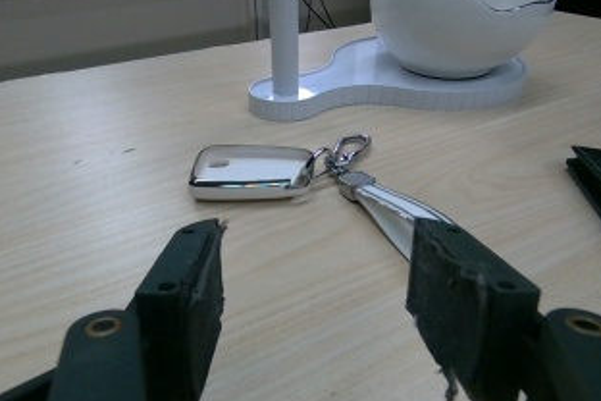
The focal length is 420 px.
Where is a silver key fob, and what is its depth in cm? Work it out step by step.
Location: (239, 172)
Edge pixels: (191, 172), (313, 172)
Apparent size = 313 - 191 = 122 px
Actual size ≈ 6.6 cm
Depth = focal length · actual size / apparent size = 420 · 6.6 / 122 = 22.7 cm
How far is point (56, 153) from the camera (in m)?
0.279
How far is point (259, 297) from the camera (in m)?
0.173
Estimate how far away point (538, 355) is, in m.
0.067
